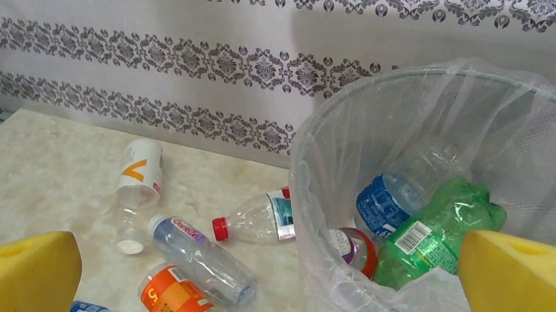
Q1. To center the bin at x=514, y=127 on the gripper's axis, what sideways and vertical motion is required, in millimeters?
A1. To center the bin at x=514, y=127 on the tool axis, the gripper moves 239 mm right and 109 mm down.

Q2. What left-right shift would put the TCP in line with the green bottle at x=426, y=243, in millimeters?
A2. 138 mm right to line up with the green bottle at x=426, y=243.

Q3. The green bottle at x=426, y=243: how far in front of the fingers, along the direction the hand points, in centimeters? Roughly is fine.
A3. Approximately 18 cm.

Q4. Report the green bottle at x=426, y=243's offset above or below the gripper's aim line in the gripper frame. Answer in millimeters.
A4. The TCP, moving up or down in the gripper frame to center on the green bottle at x=426, y=243, needs to go 181 mm down.

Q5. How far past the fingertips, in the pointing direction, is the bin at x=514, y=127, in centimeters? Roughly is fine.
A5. Approx. 25 cm.

